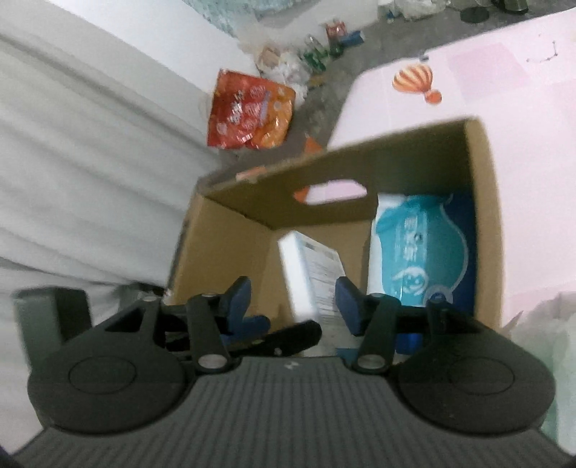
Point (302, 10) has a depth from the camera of 1210 millimeters.
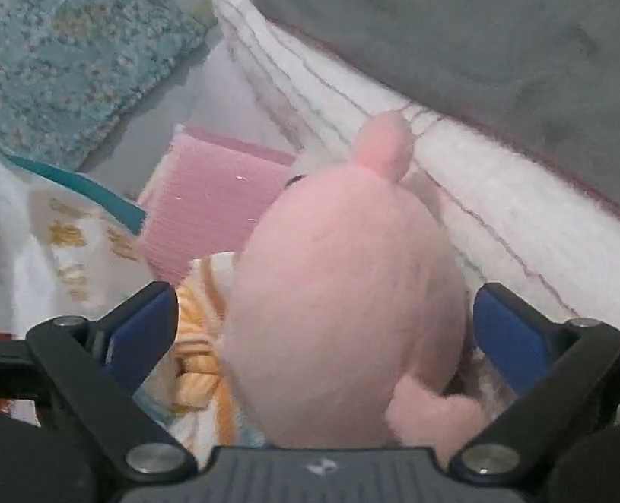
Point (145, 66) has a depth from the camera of 1689 millimeters.
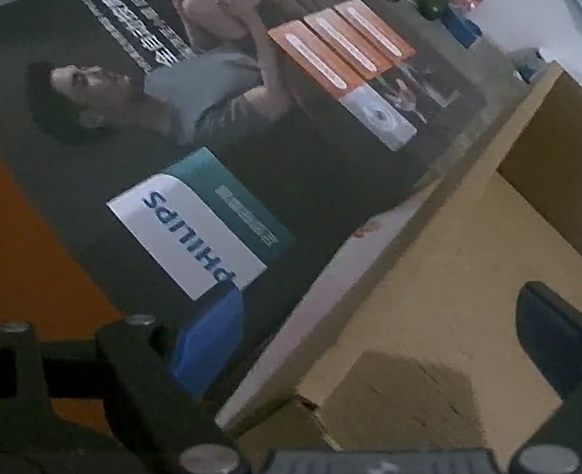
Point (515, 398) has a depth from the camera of 364 millimeters.
